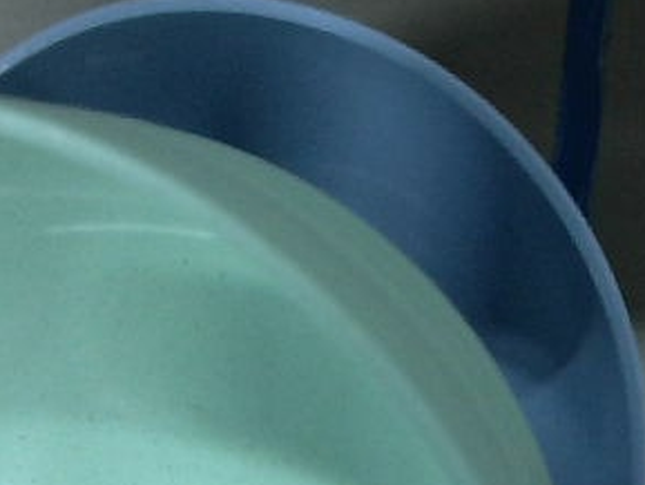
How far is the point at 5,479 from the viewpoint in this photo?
0.190m

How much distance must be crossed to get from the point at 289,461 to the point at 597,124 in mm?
102

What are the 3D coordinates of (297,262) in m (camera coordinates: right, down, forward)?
(-0.003, 0.002, 0.126)

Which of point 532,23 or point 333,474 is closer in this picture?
point 333,474

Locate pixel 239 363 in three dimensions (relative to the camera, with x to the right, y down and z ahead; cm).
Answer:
(-1.4, 2.0, 18.1)

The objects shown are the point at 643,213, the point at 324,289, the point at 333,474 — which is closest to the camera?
the point at 324,289

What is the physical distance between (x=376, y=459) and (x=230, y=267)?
4.0 centimetres

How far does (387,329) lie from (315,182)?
11.1cm

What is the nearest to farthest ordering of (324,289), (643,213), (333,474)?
1. (324,289)
2. (333,474)
3. (643,213)

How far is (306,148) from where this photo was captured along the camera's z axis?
9.08 inches

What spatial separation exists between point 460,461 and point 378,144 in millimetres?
121

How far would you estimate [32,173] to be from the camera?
6.33 inches

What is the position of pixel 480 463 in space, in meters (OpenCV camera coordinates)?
(0.018, 0.026, 0.120)

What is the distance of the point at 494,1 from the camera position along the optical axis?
230 millimetres

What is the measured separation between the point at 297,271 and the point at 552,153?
12.2cm

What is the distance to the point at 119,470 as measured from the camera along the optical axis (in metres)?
0.189

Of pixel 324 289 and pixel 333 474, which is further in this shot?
pixel 333 474

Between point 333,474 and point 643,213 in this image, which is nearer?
point 333,474

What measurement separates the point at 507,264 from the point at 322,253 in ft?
0.339

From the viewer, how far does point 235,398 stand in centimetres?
18.3

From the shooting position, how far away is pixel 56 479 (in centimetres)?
19.0

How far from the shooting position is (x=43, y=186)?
0.164 meters

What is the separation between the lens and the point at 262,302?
0.574 ft
